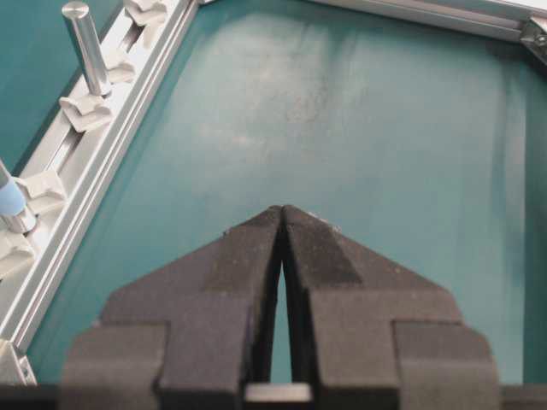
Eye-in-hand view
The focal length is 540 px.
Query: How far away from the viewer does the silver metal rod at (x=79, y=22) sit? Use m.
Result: 0.234 m.
